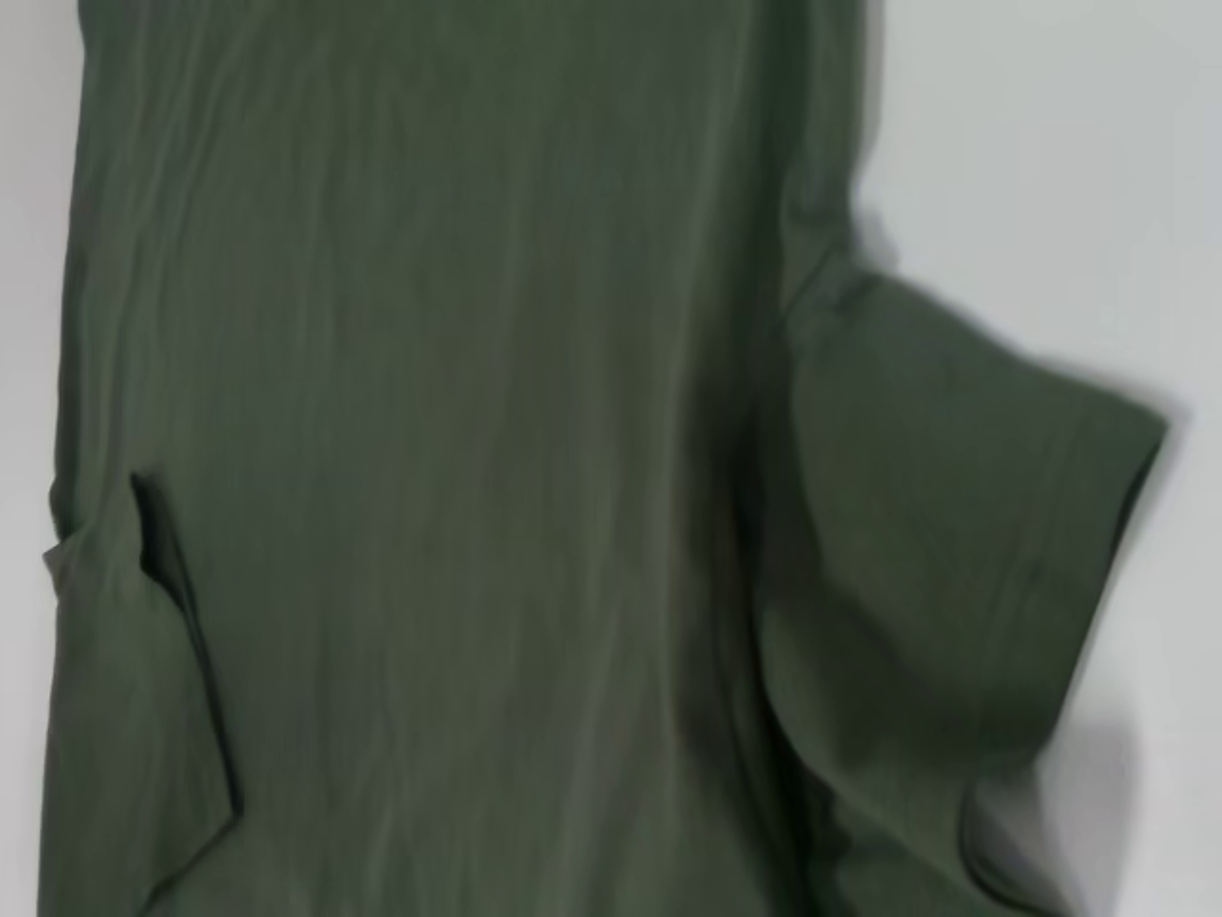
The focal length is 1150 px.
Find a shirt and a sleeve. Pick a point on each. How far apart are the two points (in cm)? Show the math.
Shirt: at (562, 545), depth ≈ 34.4 cm
Sleeve: at (944, 486), depth ≈ 26.0 cm
Offset in the image plane ≈ 9.2 cm
Depth offset = 34.4 - 26.0 = 8.4 cm
Total distance = √(offset in the image plane² + depth offset²) = √(9.2² + 8.4²) = 12.5 cm
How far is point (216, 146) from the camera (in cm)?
53.5
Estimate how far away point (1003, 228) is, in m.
0.263
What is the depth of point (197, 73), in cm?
55.7
